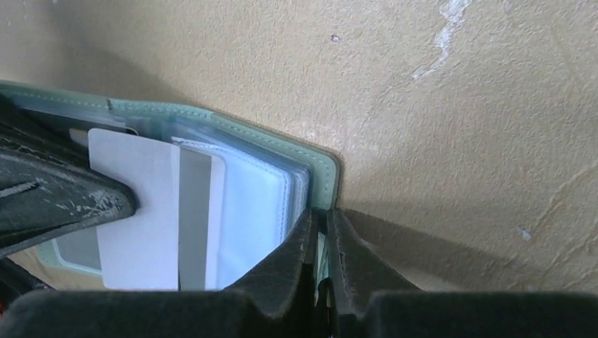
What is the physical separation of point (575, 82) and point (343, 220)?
0.236 ft

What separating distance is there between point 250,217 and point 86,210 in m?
0.066

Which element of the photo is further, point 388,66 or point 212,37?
point 212,37

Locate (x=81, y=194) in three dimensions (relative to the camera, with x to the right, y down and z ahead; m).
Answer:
(-0.083, 0.010, 0.165)

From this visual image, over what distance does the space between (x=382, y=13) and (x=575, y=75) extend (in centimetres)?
5.2

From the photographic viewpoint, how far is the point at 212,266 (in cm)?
18.3

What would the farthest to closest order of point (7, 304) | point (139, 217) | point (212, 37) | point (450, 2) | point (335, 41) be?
point (7, 304)
point (139, 217)
point (212, 37)
point (335, 41)
point (450, 2)

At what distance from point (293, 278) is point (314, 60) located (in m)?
0.075

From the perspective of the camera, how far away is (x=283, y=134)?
152 mm

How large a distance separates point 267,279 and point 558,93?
82 mm

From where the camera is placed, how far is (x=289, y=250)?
0.336ft

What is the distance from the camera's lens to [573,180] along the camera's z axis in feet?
0.333

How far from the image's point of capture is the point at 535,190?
0.108 meters

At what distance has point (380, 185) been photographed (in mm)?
136

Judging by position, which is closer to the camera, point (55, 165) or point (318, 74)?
point (318, 74)

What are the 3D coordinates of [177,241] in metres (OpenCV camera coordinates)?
(-0.049, 0.030, 0.173)

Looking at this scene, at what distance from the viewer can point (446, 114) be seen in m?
0.115

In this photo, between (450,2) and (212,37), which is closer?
(450,2)

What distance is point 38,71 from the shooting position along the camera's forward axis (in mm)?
237

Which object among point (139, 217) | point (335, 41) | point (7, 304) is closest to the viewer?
point (335, 41)

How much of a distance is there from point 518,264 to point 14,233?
7.31 inches

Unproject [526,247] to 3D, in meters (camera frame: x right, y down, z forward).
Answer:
(0.065, 0.023, 0.115)

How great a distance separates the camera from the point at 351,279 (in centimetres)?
8.3
